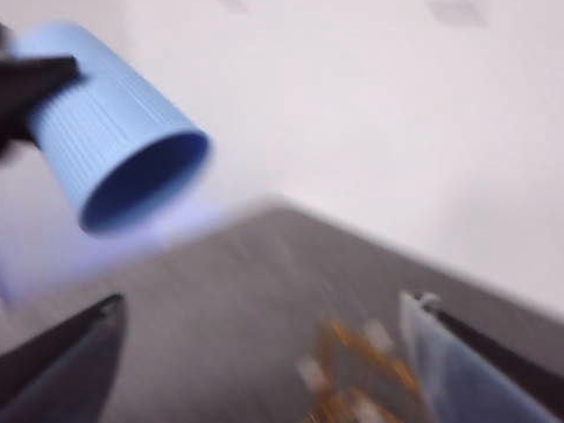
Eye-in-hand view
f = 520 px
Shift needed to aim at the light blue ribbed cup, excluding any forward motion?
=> 8 centimetres to the left, 0 centimetres up
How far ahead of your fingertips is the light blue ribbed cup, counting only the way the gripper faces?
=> 16 centimetres
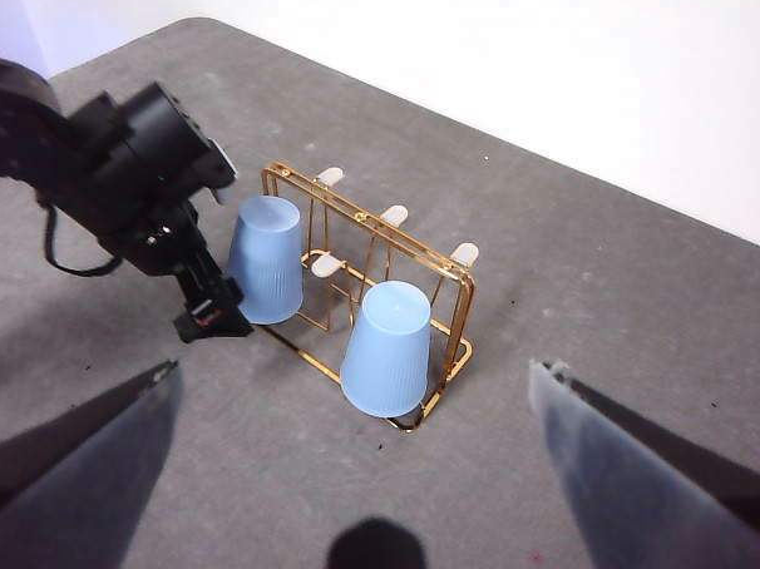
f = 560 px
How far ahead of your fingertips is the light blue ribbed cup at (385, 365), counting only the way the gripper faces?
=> 29 centimetres
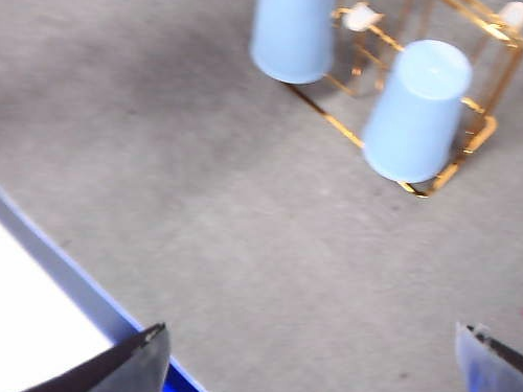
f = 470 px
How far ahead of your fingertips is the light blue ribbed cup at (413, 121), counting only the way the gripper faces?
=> 28 centimetres
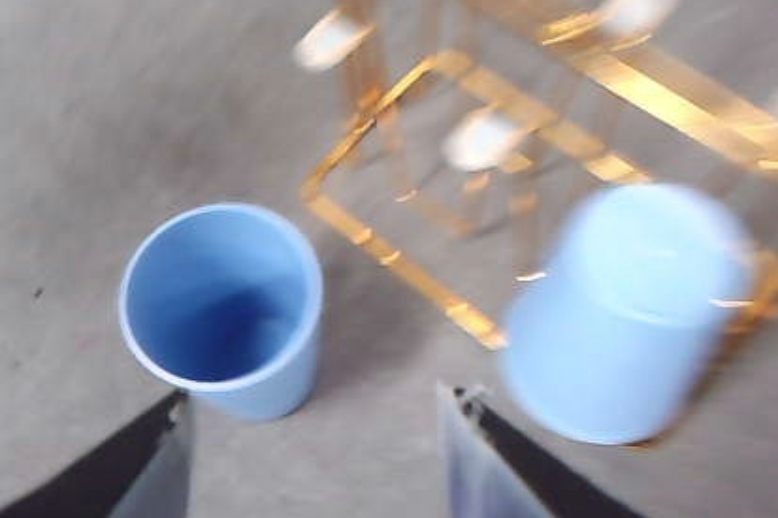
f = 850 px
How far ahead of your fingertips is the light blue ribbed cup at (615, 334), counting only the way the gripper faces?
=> 17 centimetres
